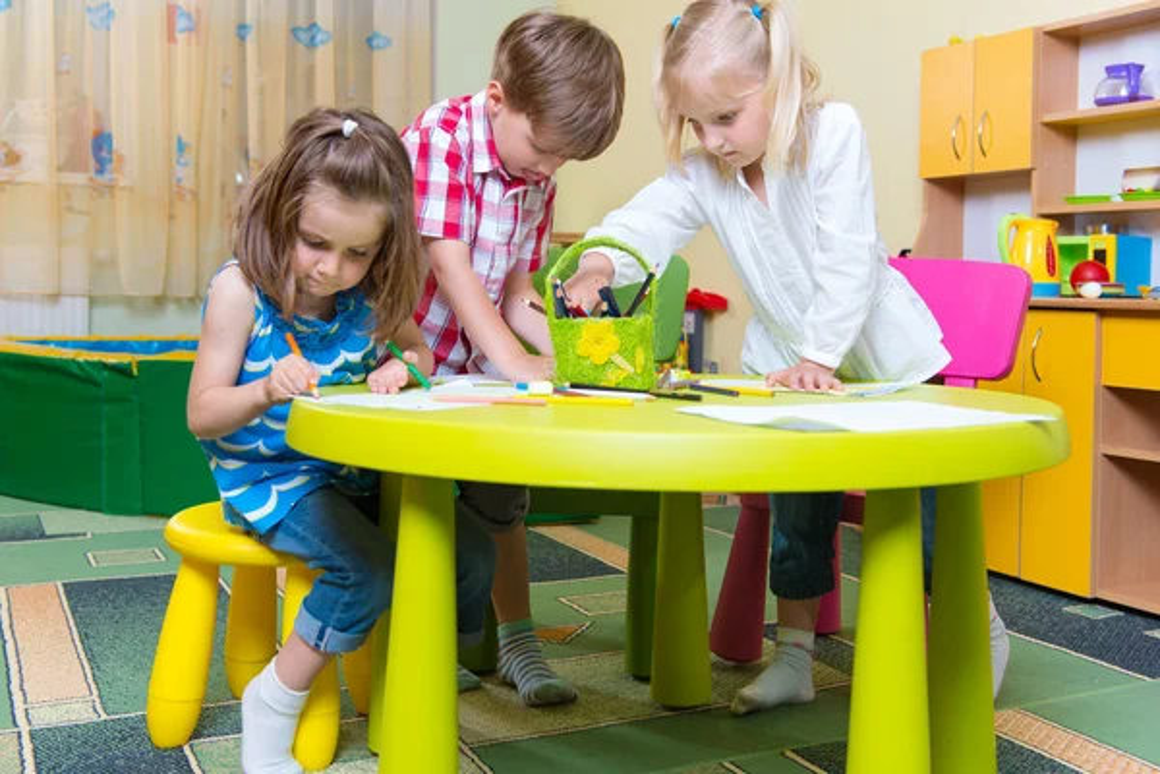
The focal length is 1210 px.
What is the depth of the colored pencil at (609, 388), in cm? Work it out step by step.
Opposite edges: (568, 385), (649, 391)
True size across the view ≈ 8.1 cm
Size in pixels = sqrt((649 - 568)^2 + (391 - 385)^2) = 81 px
Distance from the camera = focal length * true size / size in pixels = 1210 * 8.1 / 81 = 121.0 cm
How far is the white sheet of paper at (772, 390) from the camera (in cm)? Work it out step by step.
Opposite edges: (694, 382), (903, 389)
True size across the view ≈ 22.9 cm
Size in pixels = sqrt((903 - 694)^2 + (389 - 382)^2) = 209 px
Distance from the camera = focal length * true size / size in pixels = 1210 * 22.9 / 209 = 132.6 cm
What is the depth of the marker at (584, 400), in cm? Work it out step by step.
Opposite edges: (545, 398), (634, 402)
True size across the view ≈ 8.0 cm
Size in pixels = sqrt((634 - 545)^2 + (402 - 398)^2) = 89 px
Distance from the camera = focal length * true size / size in pixels = 1210 * 8.0 / 89 = 108.8 cm
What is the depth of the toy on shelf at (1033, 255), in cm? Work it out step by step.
Opposite edges: (1032, 216), (1032, 295)
True size across the view ≈ 16.0 cm
Size in pixels = 295 - 216 = 79 px
Distance from the camera = focal length * true size / size in pixels = 1210 * 16.0 / 79 = 245.1 cm
